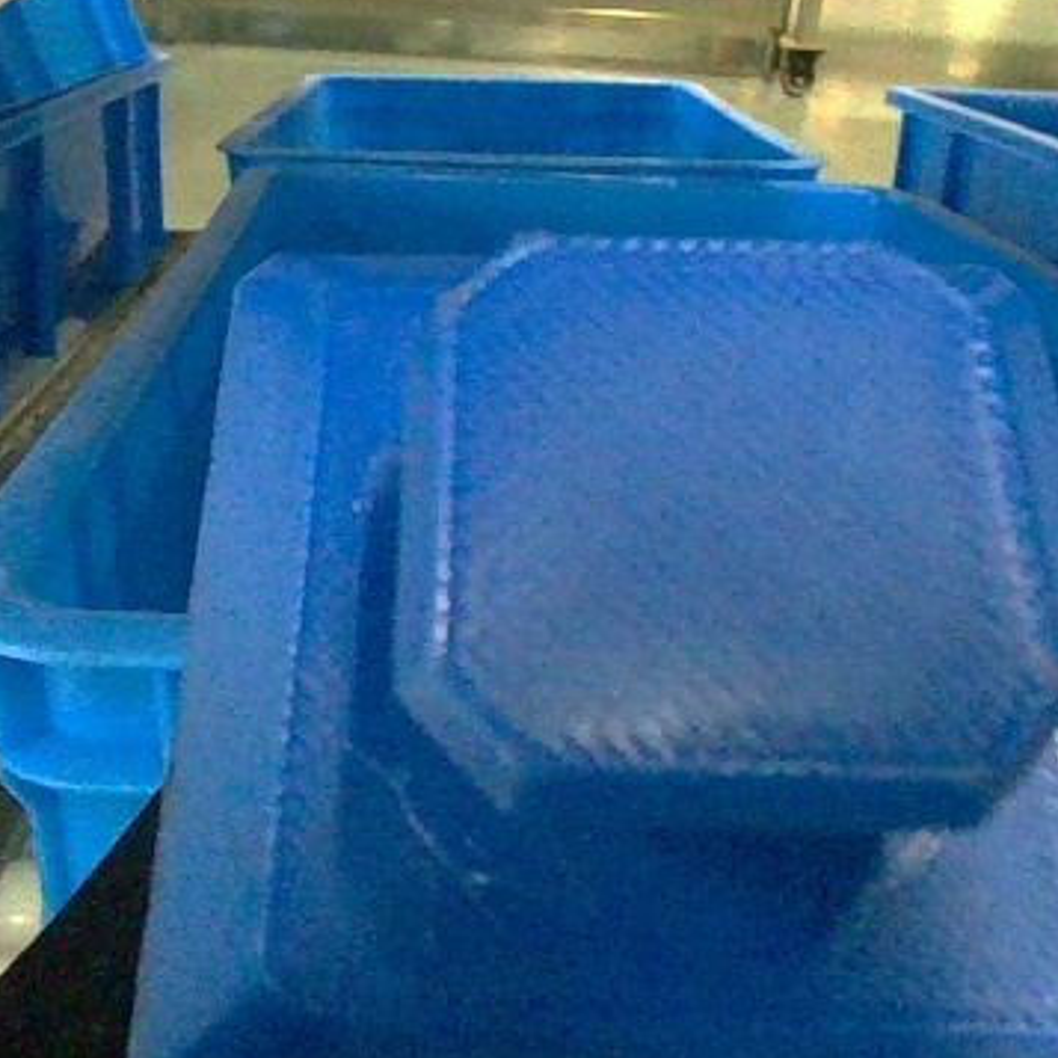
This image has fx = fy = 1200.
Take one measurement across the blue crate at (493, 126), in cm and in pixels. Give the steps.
Actual size ≈ 32.8 cm
Opposite edges: (244, 125), (769, 129)
Size in pixels = sqrt((769 - 244)^2 + (129 - 125)^2) = 525 px
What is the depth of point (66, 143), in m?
0.753
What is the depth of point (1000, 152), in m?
0.819
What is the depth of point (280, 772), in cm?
6.6
